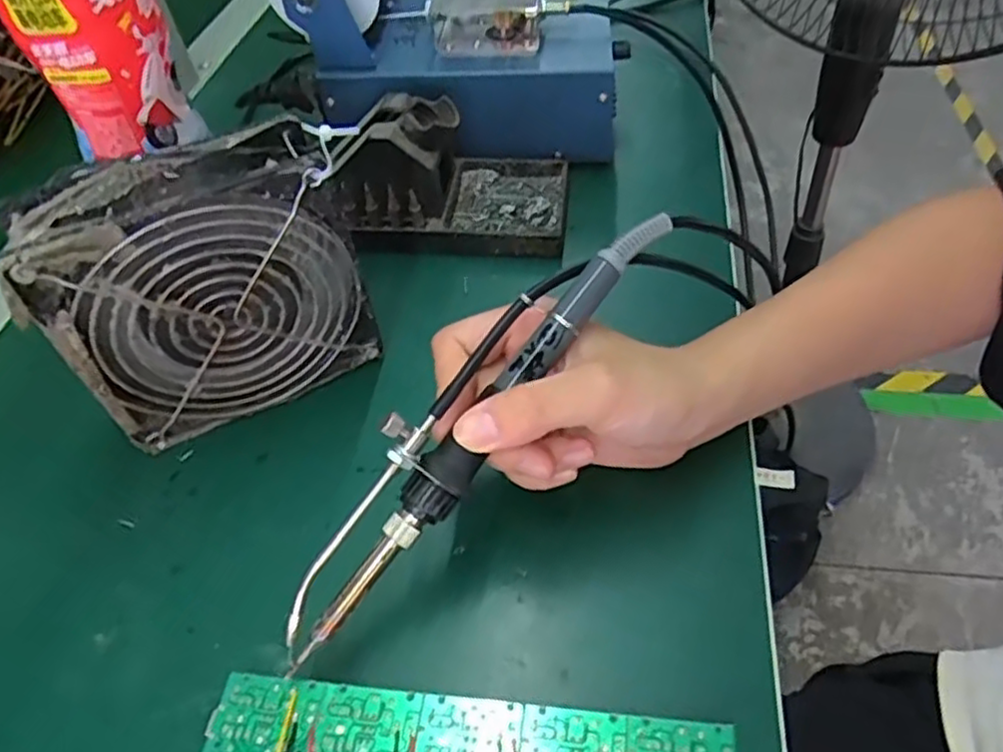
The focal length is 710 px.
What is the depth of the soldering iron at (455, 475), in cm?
26.0
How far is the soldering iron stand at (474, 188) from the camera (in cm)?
41.6
